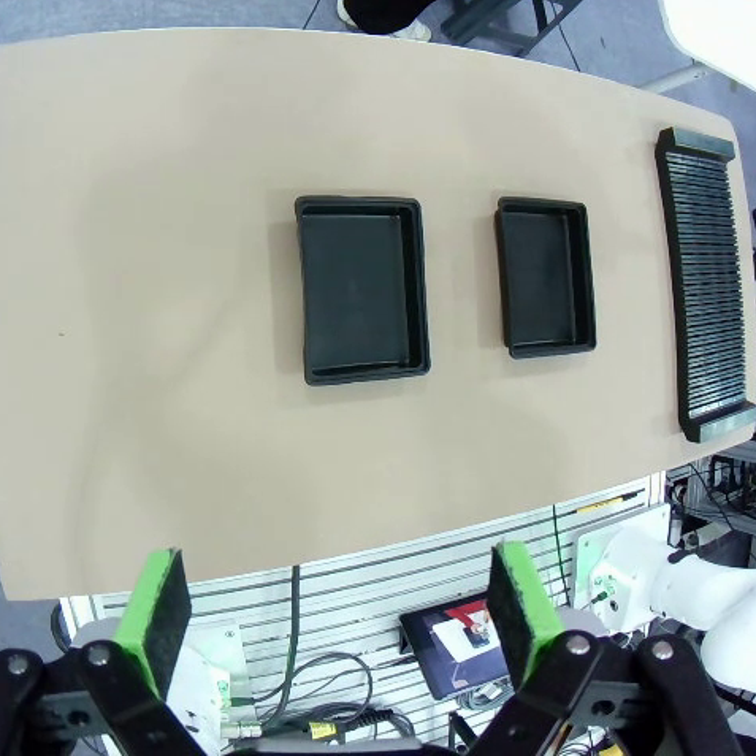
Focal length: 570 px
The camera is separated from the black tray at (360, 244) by 24 in.
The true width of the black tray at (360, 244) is 5 in.
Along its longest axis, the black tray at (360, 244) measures 7 in.
